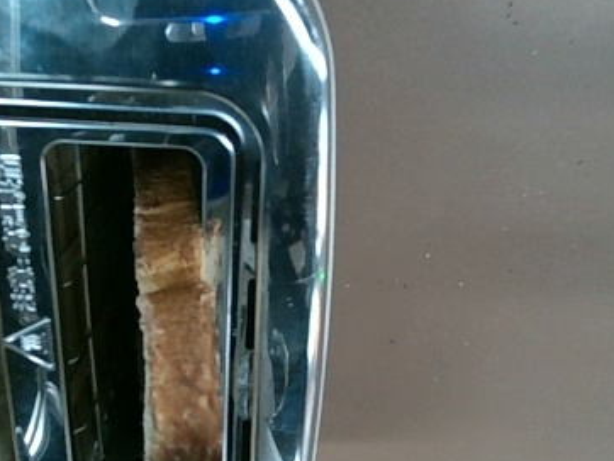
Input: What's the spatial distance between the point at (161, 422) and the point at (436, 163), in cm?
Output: 24.2 centimetres
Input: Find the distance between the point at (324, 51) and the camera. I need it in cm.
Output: 14.5 centimetres
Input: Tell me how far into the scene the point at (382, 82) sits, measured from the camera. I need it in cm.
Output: 32.5 centimetres
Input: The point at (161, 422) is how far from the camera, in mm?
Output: 135 millimetres
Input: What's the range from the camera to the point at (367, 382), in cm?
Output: 39.1 centimetres
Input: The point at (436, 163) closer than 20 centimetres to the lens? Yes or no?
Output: No
